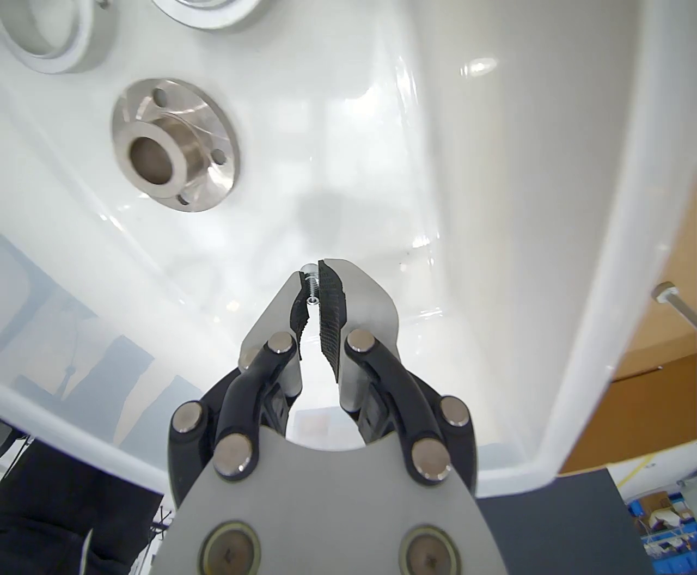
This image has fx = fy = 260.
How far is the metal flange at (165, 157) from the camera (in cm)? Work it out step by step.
Physical size: about 4.9 cm
Opposite edges: (143, 193), (206, 93)
Apparent size = sqrt((206 - 143)^2 + (193 - 93)^2) = 118 px
Depth = focal length * physical size / apparent size = 260 * 4.9 / 118 = 10.8 cm
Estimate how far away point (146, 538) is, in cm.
59.0
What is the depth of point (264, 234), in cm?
14.7
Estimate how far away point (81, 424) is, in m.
0.116
